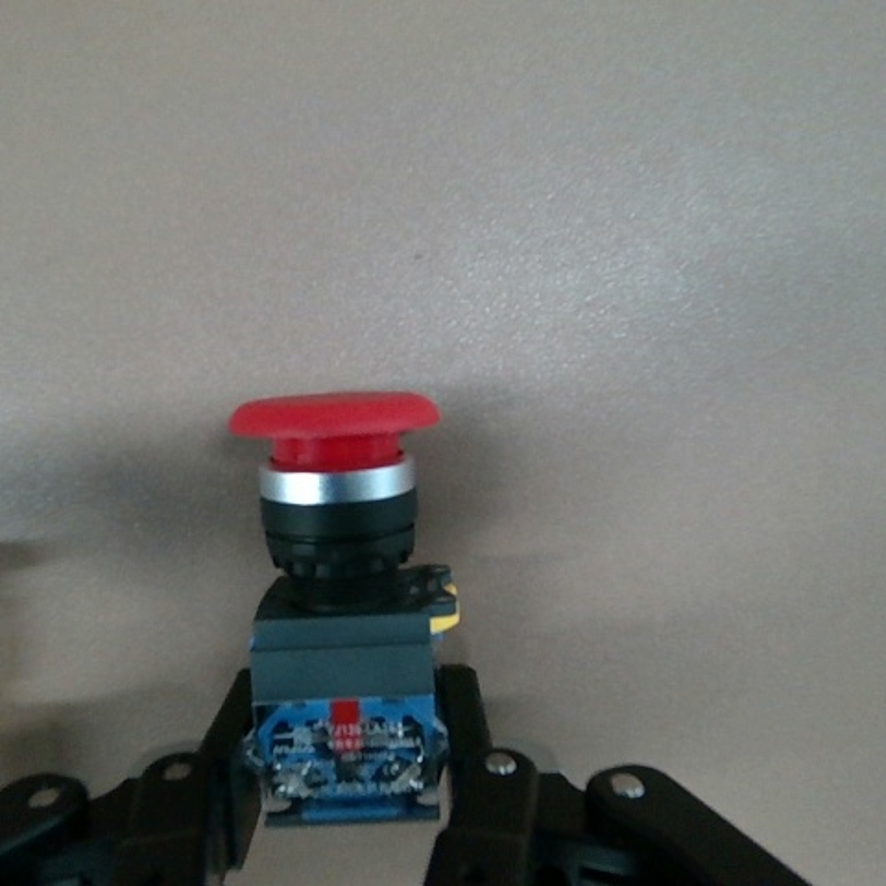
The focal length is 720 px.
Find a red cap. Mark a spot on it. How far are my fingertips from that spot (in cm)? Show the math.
Where the fingertips would meet: pixel (355, 706), depth ≈ 16.4 cm
Red cap: pixel (335, 423), depth ≈ 12.7 cm
Ahead = object depth - fingertip depth = 12.7 - 16.4 = -3.7 cm
Right of the fingertips ≈ -0.1 cm
Down from the fingertips ≈ -6.4 cm
Total distance = √(ahead² + right² + down²) = √((-3.7)² + (-0.1)² + (-6.4)²) = 7.4 cm
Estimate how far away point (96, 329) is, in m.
0.15
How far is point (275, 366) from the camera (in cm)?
15.1
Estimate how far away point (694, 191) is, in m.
0.15
